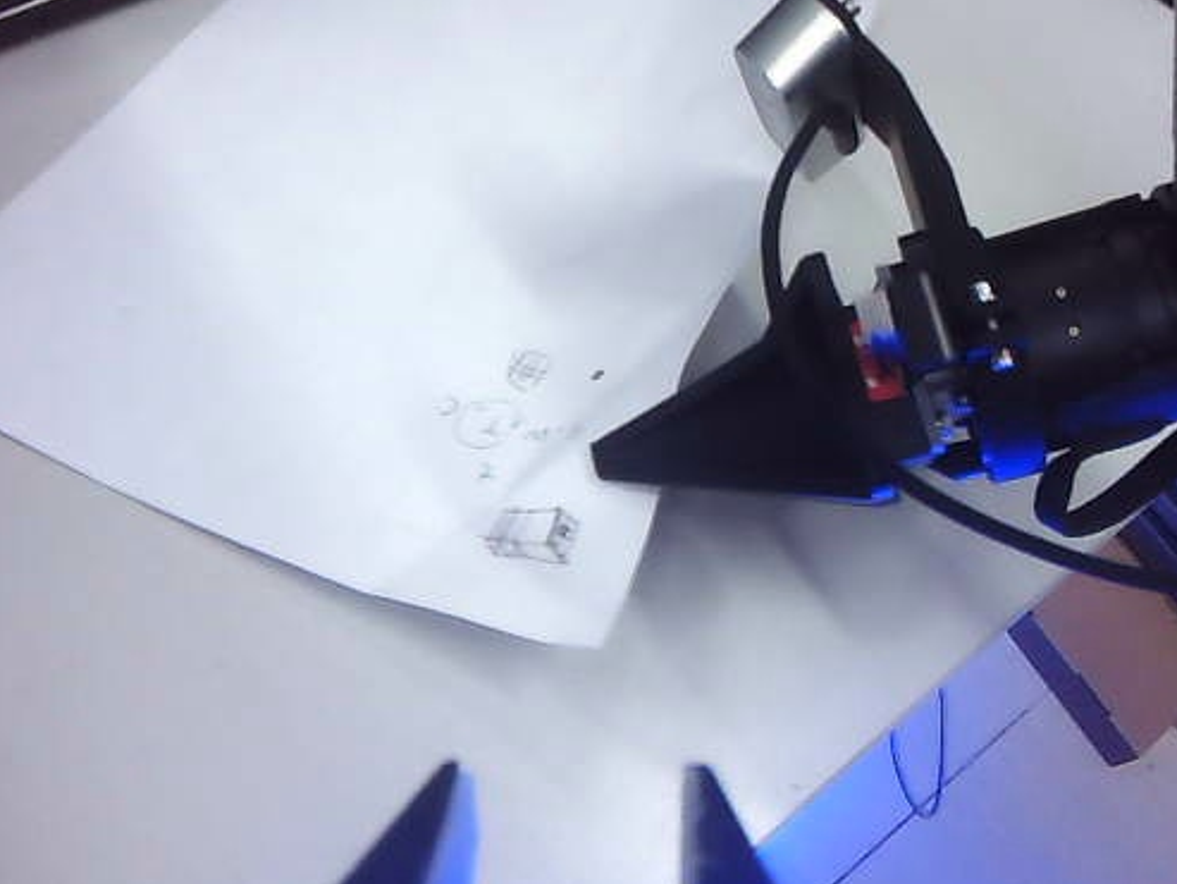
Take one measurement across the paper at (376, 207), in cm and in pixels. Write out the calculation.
Physical size ≈ 19.2 cm
Edge pixels: (118, 106), (696, 333)
Apparent size = sqrt((696 - 118)^2 + (333 - 106)^2) = 621 px
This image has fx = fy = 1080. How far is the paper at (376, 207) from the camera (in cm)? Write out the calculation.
Distance = focal length * physical size / apparent size = 1080 * 19.2 / 621 = 33.4 cm
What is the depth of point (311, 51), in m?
0.366
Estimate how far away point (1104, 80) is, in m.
0.485
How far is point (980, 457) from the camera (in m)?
0.265
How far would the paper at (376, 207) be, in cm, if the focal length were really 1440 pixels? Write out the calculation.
Distance = focal length * physical size / apparent size = 1440 * 19.2 / 621 = 44.5 cm
